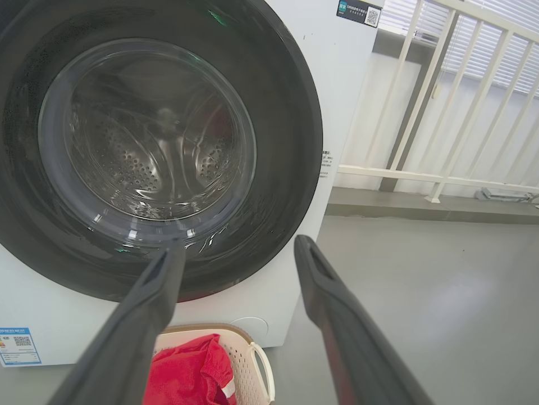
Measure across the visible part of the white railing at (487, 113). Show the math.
Actual size: about 89.4 cm
Edges: (466, 185), (515, 24)
Apparent size = sqrt((515 - 466)^2 + (185 - 24)^2) = 168 px
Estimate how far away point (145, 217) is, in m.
0.468
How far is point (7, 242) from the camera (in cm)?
36.2
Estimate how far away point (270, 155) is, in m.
0.401
